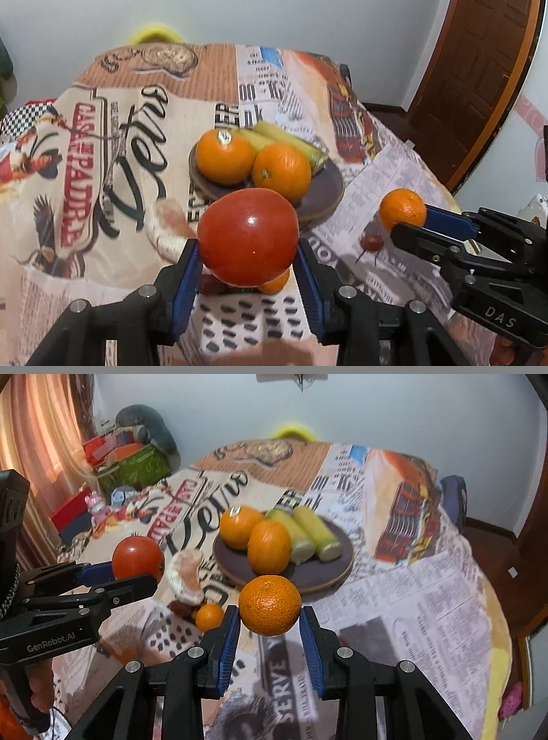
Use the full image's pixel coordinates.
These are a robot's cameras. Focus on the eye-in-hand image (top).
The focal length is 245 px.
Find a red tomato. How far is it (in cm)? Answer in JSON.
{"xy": [247, 235], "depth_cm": 9.8}
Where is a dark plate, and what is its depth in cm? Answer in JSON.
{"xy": [323, 188], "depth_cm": 29.1}
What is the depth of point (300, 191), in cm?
23.9
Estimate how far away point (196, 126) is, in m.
0.367
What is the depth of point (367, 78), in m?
1.590
